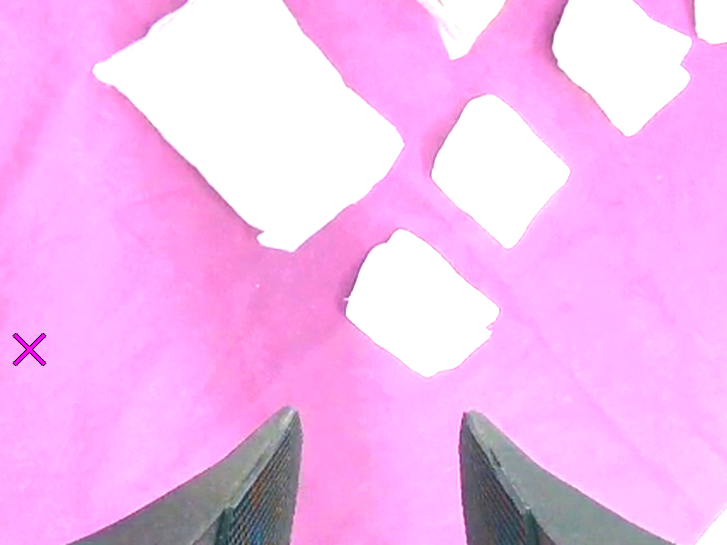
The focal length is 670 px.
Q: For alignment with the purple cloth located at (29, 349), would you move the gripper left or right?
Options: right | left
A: left
